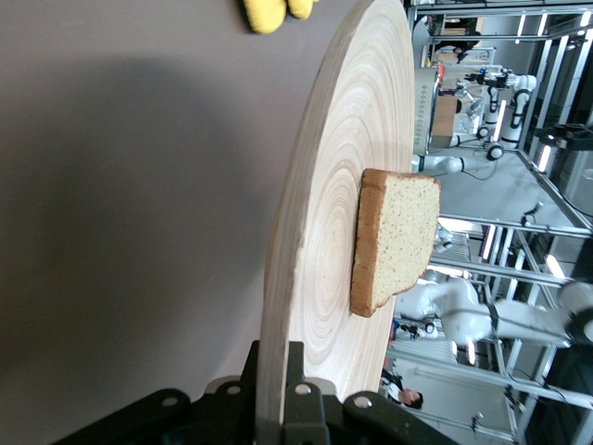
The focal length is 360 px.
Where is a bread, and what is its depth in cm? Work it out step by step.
Location: (400, 203)
Endpoints: (388, 300), (403, 173)
Size in the image = √((403 - 388)² + (300 - 173)²) = 128 px
Physical size ≈ 9.9 cm
Distance from the camera = focal length · physical size / size in the image = 360 · 9.9 / 128 = 27.8 cm
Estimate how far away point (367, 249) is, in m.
0.253
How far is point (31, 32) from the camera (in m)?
0.173
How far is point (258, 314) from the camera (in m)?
0.494
